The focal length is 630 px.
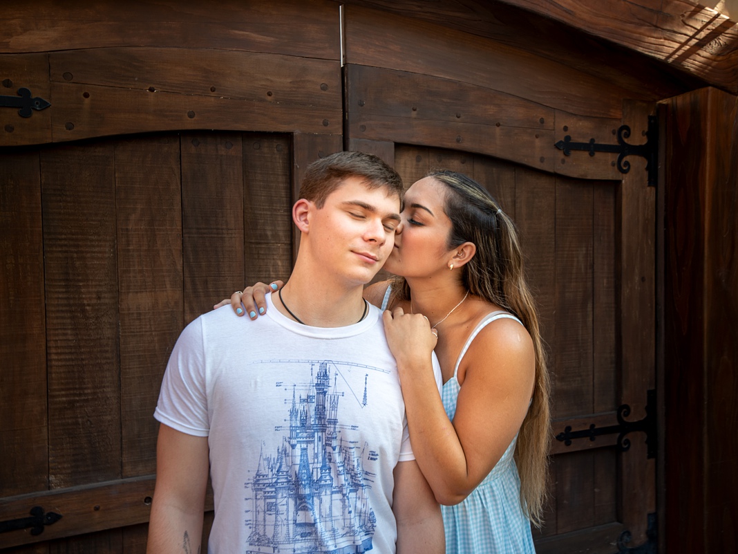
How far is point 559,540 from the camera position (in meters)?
2.61

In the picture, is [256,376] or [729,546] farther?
[729,546]

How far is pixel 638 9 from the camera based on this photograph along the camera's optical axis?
247 centimetres

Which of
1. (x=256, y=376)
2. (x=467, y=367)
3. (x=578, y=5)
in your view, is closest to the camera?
(x=256, y=376)

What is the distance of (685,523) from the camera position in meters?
2.75

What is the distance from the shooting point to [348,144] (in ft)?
7.04

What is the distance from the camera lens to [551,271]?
8.54ft

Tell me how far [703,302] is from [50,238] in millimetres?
2446

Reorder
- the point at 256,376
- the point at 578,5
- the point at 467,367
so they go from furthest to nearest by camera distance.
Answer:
the point at 578,5, the point at 467,367, the point at 256,376

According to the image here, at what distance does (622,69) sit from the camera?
8.67ft

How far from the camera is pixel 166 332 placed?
1943 mm

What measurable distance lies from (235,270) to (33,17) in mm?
895

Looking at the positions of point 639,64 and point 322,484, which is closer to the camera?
point 322,484

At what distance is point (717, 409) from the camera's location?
8.76 ft

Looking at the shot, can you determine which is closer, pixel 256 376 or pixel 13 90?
pixel 256 376

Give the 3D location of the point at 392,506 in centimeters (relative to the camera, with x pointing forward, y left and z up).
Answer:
(137, -5, -50)

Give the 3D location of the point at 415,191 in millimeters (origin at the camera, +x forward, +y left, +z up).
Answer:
(1729, -128, 235)

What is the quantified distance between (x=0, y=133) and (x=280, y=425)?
1.14m

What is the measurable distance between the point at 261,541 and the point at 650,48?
2.31 meters

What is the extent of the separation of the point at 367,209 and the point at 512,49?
1444mm

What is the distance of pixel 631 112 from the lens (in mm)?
2734

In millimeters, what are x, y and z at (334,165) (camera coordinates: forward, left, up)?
(1359, 75, 240)

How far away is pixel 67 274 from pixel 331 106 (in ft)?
3.22
